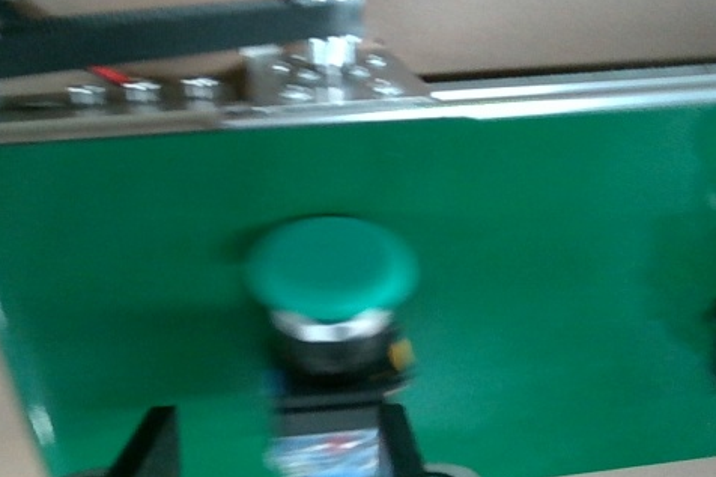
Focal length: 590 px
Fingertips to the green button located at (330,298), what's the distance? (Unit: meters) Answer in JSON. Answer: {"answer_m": 0.044}
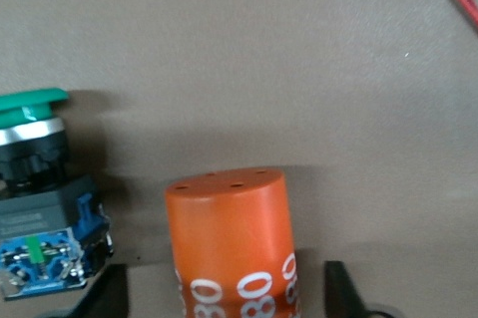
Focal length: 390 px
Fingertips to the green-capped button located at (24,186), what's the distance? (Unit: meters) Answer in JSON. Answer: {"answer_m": 0.088}
